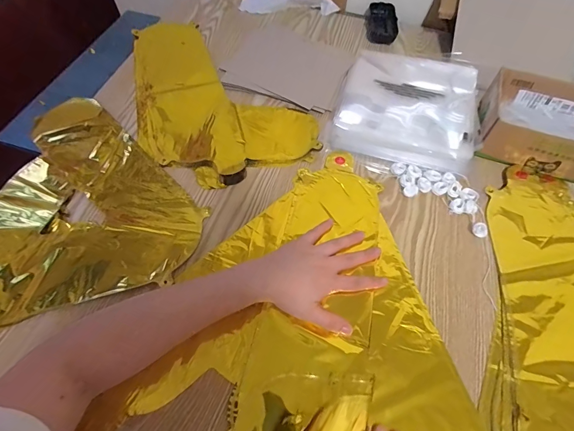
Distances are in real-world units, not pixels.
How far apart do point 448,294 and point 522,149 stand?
9.59 inches

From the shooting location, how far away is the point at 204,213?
1.436ft

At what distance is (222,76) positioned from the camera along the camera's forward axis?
580 millimetres

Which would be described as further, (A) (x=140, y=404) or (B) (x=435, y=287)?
(B) (x=435, y=287)

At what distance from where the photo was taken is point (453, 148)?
1.584 ft

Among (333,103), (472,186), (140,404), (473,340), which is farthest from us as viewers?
(333,103)

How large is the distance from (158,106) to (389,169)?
0.386 meters

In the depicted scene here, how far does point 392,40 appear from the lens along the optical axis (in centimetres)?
64.1

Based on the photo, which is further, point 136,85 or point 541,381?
point 136,85

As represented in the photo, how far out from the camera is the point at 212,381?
34.1 centimetres

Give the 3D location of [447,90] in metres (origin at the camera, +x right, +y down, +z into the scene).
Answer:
(0.271, -0.212, 0.550)

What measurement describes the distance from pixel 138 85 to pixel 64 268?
0.340 metres

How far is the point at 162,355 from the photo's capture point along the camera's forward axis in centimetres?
33.6

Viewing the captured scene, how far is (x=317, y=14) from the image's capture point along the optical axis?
2.258 ft

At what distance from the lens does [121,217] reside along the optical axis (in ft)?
1.404

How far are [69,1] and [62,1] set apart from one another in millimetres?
24

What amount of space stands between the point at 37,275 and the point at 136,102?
30.9cm

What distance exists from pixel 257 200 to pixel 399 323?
23.7 centimetres

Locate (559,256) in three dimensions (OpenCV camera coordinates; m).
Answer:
(0.344, 0.052, 0.412)

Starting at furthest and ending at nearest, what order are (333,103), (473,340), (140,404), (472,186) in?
(333,103) > (472,186) > (473,340) > (140,404)

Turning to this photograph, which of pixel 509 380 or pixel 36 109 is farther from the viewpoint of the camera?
pixel 36 109

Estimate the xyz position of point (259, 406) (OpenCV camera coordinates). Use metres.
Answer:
(-0.027, 0.192, 0.328)

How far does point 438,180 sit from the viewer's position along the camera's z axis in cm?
46.8
